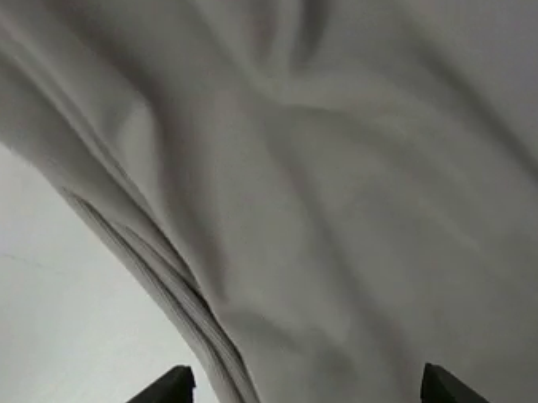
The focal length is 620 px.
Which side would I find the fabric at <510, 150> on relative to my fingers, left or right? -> Right.
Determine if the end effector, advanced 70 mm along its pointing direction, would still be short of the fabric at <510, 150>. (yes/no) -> No.
